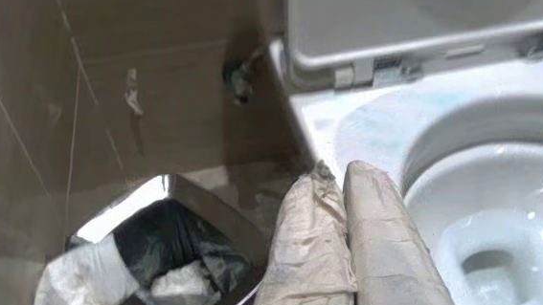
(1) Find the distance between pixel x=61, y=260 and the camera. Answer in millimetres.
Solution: 663
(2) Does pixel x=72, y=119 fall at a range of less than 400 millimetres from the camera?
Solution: no
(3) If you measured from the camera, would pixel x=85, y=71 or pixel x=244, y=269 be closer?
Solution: pixel x=244, y=269
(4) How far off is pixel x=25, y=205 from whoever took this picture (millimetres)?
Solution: 636
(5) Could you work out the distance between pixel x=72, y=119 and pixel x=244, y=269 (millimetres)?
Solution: 361
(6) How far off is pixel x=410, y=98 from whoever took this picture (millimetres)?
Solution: 645
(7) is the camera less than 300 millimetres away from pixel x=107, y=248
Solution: no
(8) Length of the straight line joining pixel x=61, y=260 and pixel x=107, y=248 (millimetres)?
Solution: 55
